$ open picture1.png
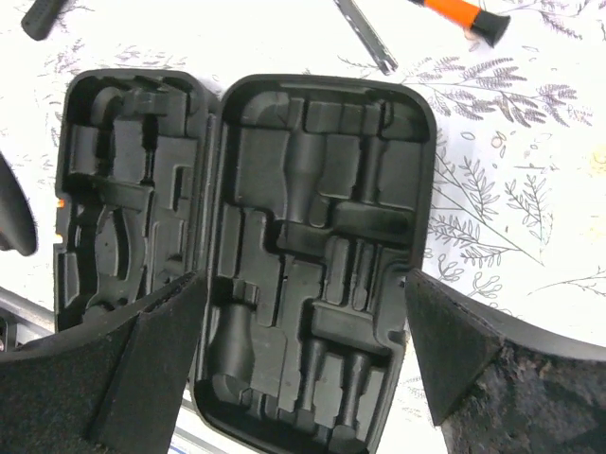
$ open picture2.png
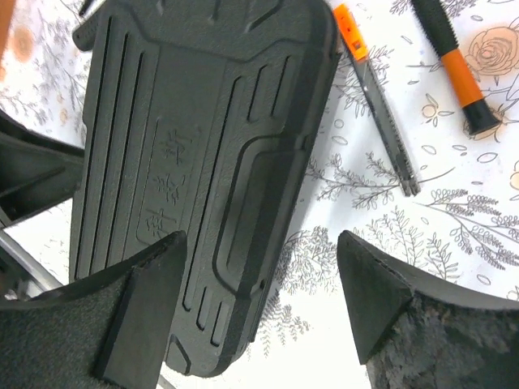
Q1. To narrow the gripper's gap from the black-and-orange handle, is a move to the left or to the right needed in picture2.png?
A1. Right.

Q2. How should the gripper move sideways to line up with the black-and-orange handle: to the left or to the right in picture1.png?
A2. Right.

